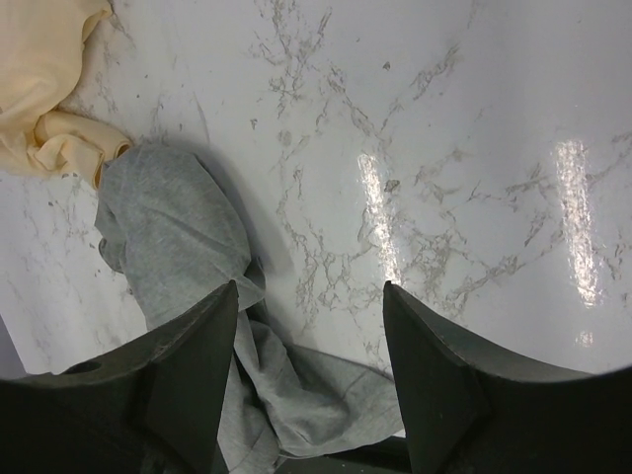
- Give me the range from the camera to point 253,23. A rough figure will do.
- around 30cm
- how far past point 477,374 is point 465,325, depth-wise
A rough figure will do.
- around 22cm
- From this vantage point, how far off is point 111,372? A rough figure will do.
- around 7cm
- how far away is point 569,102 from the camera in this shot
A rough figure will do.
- around 22cm
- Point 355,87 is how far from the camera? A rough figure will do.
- around 28cm
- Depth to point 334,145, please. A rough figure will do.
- around 30cm
